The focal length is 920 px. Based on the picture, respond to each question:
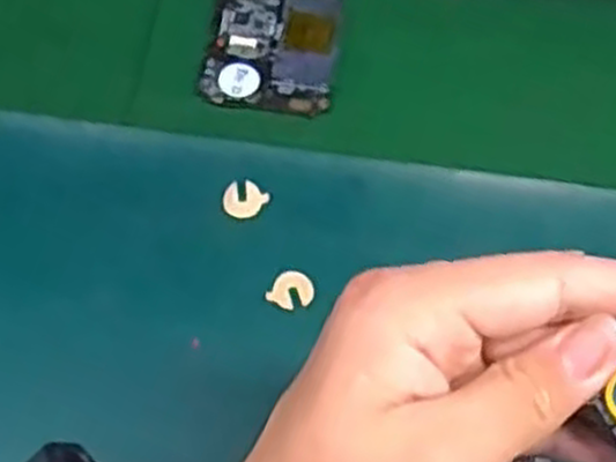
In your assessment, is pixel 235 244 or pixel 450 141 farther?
pixel 450 141

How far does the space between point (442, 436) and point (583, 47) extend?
35.3 cm

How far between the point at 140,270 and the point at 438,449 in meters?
0.222

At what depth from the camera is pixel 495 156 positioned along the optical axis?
1.764 ft

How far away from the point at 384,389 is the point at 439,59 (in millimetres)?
328

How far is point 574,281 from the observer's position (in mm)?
245

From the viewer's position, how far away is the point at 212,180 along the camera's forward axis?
0.426m

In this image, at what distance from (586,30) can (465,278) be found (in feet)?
1.063

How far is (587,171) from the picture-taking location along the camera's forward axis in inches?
20.85

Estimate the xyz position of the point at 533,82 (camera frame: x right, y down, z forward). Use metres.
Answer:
(0.127, -0.083, 0.527)

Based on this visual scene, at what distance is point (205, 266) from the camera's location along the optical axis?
41.5cm

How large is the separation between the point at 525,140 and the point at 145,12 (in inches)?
8.77

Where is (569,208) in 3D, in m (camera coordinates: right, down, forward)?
(0.123, -0.010, 0.436)

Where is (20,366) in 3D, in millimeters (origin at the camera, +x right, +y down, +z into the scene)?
(-126, 60, 400)

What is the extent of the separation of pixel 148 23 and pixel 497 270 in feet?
0.999

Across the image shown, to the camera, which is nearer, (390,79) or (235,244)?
(235,244)

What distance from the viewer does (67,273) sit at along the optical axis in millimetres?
411

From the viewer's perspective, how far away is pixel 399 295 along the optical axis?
239 mm

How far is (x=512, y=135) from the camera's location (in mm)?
534

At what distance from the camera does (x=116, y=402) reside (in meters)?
0.398
